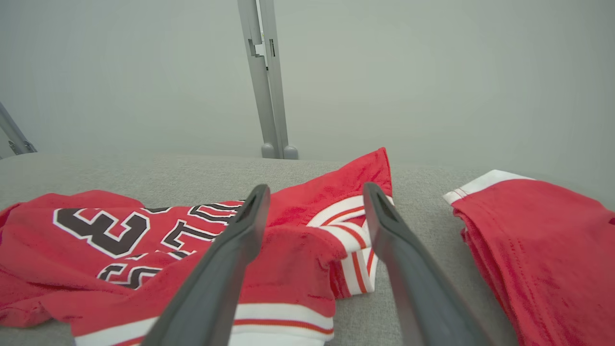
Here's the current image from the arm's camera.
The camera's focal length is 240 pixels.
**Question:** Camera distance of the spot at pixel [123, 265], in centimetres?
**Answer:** 17.8

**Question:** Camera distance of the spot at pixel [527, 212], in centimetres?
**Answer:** 15.6

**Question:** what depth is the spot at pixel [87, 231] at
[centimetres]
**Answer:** 19.9

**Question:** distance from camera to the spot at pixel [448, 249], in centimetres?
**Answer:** 20.4

